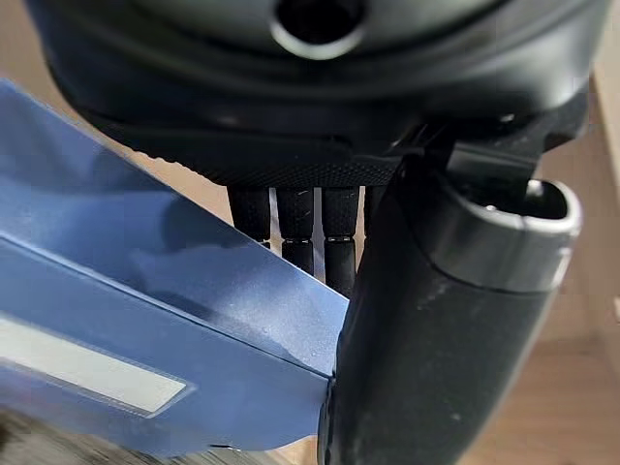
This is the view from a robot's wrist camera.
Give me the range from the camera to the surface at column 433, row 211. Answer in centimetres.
Somewhere near 6 centimetres.
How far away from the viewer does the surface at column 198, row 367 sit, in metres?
Depth: 0.11 metres.
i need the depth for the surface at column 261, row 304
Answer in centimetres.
It's roughly 11 centimetres from the lens.
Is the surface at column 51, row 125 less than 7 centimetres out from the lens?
no
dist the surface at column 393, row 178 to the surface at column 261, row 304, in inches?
3 inches or so.
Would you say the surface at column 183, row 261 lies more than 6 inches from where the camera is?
no
